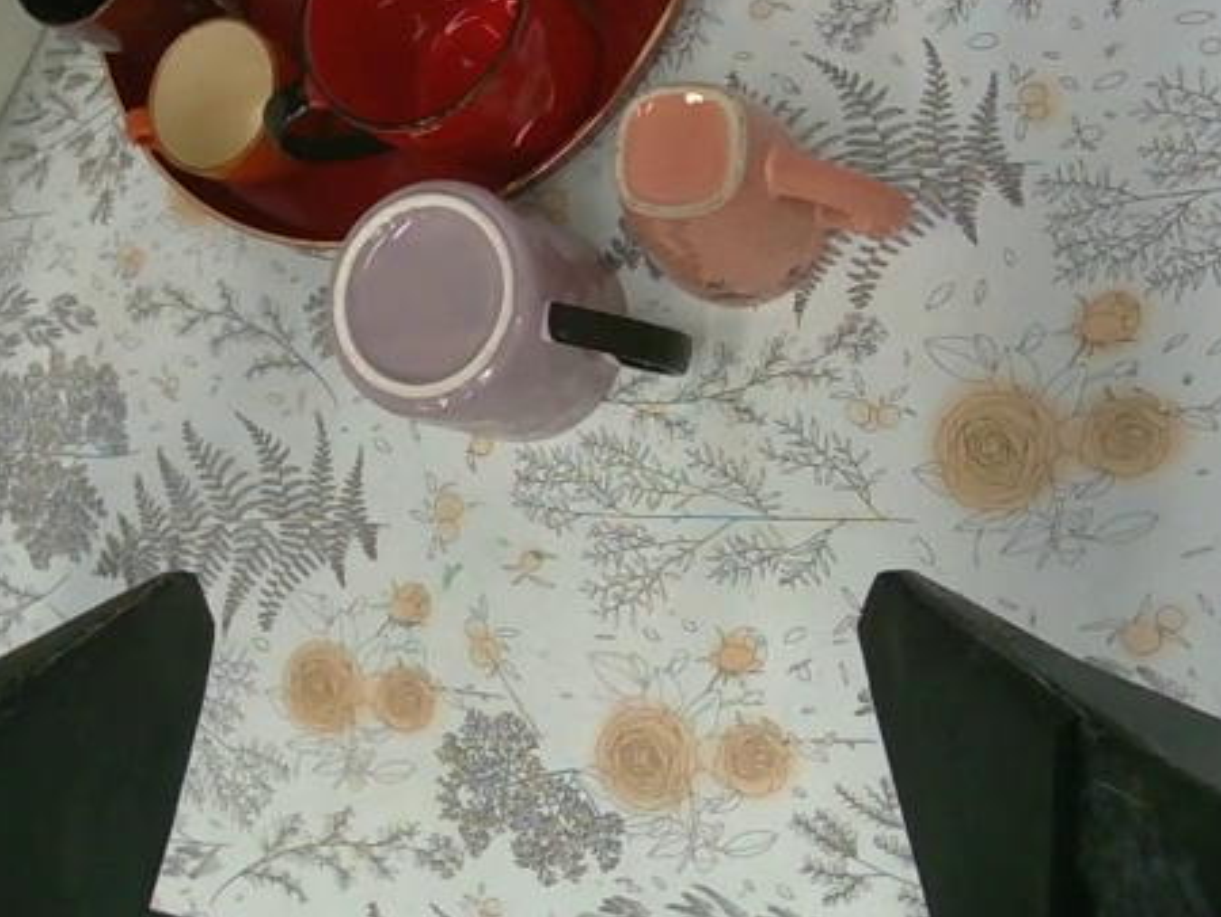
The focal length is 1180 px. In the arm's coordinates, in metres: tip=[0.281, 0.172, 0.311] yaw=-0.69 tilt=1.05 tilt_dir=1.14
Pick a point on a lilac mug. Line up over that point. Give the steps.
Lilac mug: at (465, 307)
Where the gripper would land: (887, 595)
Error right in the image ≈ -0.119 m
Error up in the image ≈ 0.096 m
Image right, in the arm's axes = (cos(yaw), sin(yaw)) = (cos(-0.69), sin(-0.69)) = (0.771, -0.637)
Image up, in the arm's axes = (-sin(yaw), cos(yaw)) = (0.637, 0.771)
Move = error right × image right + error up × image up = -0.119 × (0.771, -0.637) + 0.096 × (0.637, 0.771) = (-0.031, 0.150) m
New position = tip + move = (0.281, 0.172) + (-0.031, 0.150) = (0.250, 0.322) m
Length of the move = √((-0.031)² + 0.150²) = 0.153 m
Already lined up (within 0.02 m)? 0.153 ≥ 0.02, so no
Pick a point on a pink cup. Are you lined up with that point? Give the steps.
Pink cup: at (723, 188)
Where the gripper would land: (887, 595)
Error right in the image ≈ -0.031 m
Error up in the image ≈ 0.124 m
Image right, in the arm's axes = (cos(yaw), sin(yaw)) = (cos(-0.69), sin(-0.69)) = (0.771, -0.637)
Image up, in the arm's axes = (-sin(yaw), cos(yaw)) = (0.637, 0.771)
Move = error right × image right + error up × image up = -0.031 × (0.771, -0.637) + 0.124 × (0.637, 0.771) = (0.055, 0.115) m
New position = tip + move = (0.281, 0.172) + (0.055, 0.115) = (0.336, 0.287) m
Length of the move = √(0.055² + 0.115²) = 0.127 m
Lined up (within 0.02 m)? 0.127 ≥ 0.02, so no
